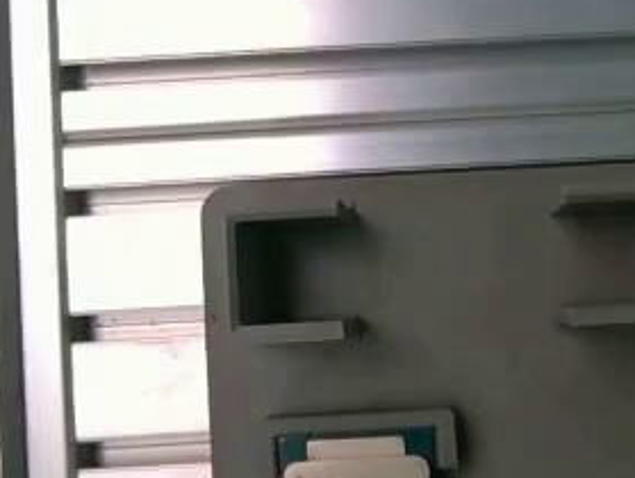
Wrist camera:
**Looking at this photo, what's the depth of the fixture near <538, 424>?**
0.271 m

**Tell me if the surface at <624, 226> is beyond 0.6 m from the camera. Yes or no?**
no

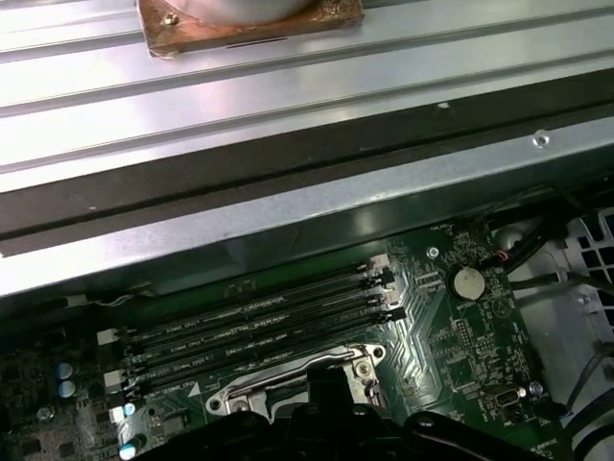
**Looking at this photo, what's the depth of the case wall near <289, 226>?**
0.076 m

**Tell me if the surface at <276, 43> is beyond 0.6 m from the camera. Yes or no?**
no

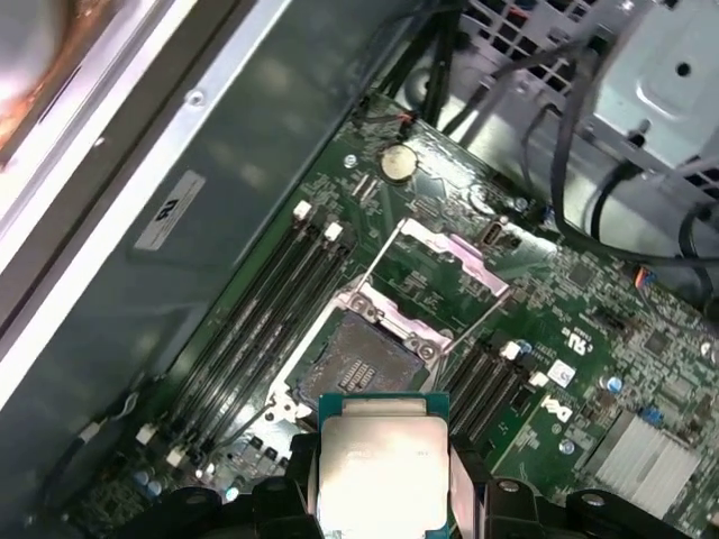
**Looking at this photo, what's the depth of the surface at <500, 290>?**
0.254 m

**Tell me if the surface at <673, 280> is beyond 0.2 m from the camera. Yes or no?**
yes

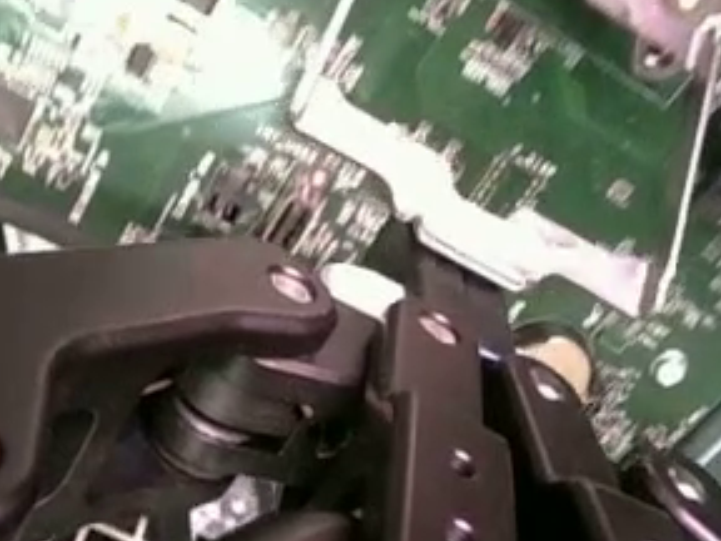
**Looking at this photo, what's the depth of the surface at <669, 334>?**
0.212 m

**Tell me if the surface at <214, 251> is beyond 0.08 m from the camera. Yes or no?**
yes

